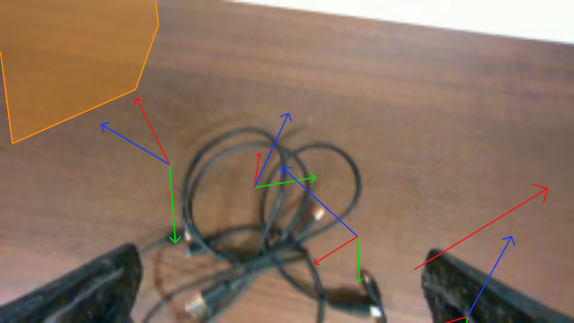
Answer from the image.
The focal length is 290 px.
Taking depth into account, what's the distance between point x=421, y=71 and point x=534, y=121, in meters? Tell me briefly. 0.16m or so.
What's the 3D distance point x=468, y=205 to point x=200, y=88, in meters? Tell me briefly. 0.39m or so.
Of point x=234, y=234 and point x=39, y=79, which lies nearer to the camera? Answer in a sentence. Point x=234, y=234 is closer.
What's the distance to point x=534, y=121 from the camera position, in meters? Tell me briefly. Around 0.39m.
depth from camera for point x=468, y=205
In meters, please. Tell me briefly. 0.35m, roughly.
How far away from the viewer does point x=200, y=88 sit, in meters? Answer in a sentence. Its depth is about 0.42m.
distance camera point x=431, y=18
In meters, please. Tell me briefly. 0.44m, roughly.
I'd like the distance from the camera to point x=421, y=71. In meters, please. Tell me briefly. 0.42m, roughly.
